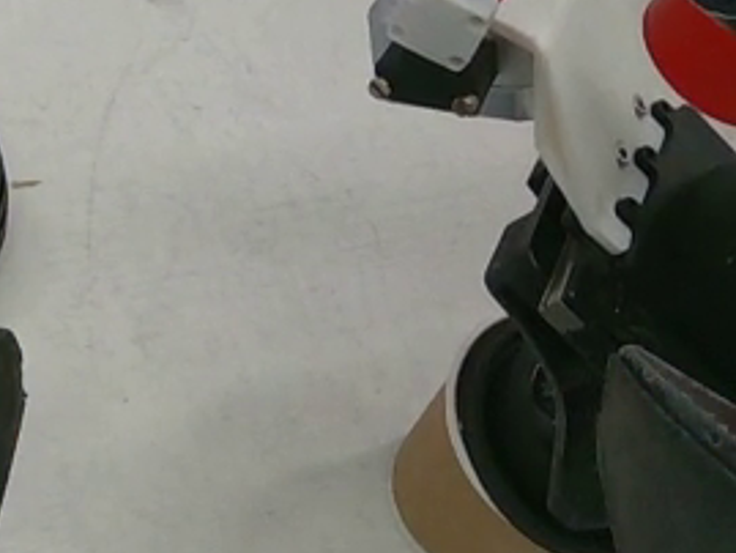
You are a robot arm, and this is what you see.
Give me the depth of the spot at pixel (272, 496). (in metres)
roughly 0.420 metres
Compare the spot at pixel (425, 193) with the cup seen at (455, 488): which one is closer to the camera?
the cup seen at (455, 488)
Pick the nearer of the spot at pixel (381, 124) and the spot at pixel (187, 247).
the spot at pixel (187, 247)
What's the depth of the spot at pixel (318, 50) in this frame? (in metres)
roughly 0.537 metres
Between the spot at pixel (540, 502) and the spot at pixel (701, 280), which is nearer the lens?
the spot at pixel (701, 280)
